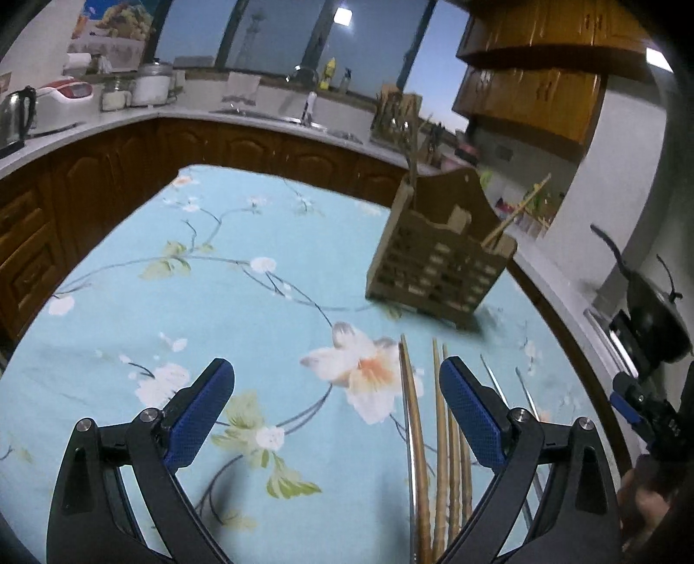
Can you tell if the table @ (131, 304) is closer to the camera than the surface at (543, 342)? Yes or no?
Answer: yes
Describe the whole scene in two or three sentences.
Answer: A table with a light blue floral covering stands in a kitchen, with a brown slatted holder and several chopsticks on it. Wooden cabinets and a pale counter run around the room, with a sink beneath the windows. Two dark gripper fingers with blue pads reach in from the bottom of the view.
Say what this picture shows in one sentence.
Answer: A robotic gripper is held over a flowery blue table in a kitchen, facing loose chopsticks and a slatted utensil holder.
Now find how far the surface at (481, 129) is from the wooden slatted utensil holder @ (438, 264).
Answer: 198.8 cm
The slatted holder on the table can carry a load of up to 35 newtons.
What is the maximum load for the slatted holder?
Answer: 35 newtons
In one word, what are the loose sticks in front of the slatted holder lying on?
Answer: Table
